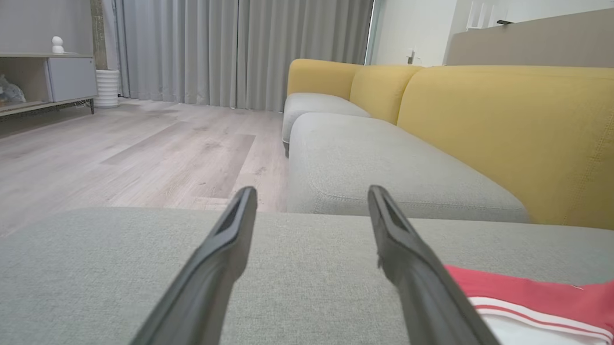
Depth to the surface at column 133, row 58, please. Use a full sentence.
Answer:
From the viewpoint of this photo, the surface at column 133, row 58 is 323.7 centimeters away.
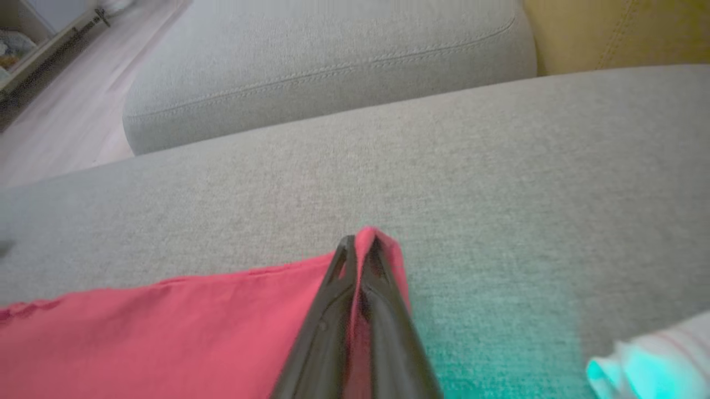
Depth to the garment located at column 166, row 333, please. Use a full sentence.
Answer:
From the viewpoint of this photo, the garment located at column 166, row 333 is 10.6 centimeters away.
